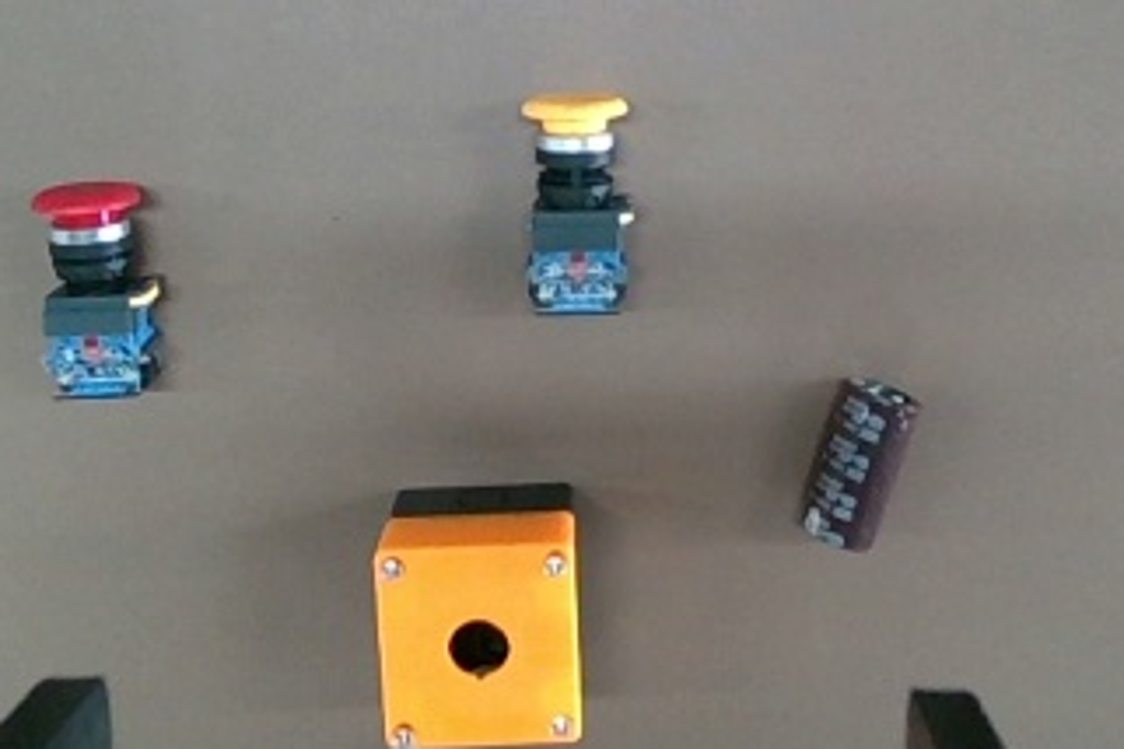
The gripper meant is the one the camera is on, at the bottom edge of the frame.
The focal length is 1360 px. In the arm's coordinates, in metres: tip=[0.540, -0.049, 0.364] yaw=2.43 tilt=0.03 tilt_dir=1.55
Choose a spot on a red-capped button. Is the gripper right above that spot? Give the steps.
Red-capped button: at (78, 204)
Going straight down, the gripper lands at: (554, 263)
Error right in the image ~ -0.172 m
Error up in the image ~ 0.025 m
Image right, in the arm's axes = (cos(yaw), sin(yaw)) = (cos(2.43), sin(2.43)) = (-0.757, 0.653)
Image up, in the arm's axes = (-sin(yaw), cos(yaw)) = (-0.653, -0.757)
Move = error right * image right + error up * image up = -0.172 * (-0.757, 0.653) + 0.025 * (-0.653, -0.757) = (0.114, -0.131) m
Target = tip + move = (0.540, -0.049) + (0.114, -0.131) = (0.654, -0.180) m
Length of the move = sqrt(0.114**2 + (-0.131)**2) = 0.174 m
Lined up (within 0.02 m)? 0.174 >= 0.02, so no
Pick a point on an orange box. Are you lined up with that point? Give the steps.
Orange box: at (474, 565)
Going straight down, the gripper lands at: (554, 263)
Error right in the image ~ -0.030 m
Error up in the image ~ -0.104 m
Image right, in the arm's axes = (cos(yaw), sin(yaw)) = (cos(2.43), sin(2.43)) = (-0.757, 0.653)
Image up, in the arm's axes = (-sin(yaw), cos(yaw)) = (-0.653, -0.757)
Move = error right * image right + error up * image up = -0.030 * (-0.757, 0.653) + (-0.104) * (-0.653, -0.757) = (0.091, 0.059) m
Target = tip + move = (0.540, -0.049) + (0.091, 0.059) = (0.631, 0.010) m
Length of the move = sqrt(0.091**2 + 0.059**2) = 0.108 m
Lined up (within 0.02 m)? 0.108 >= 0.02, so no
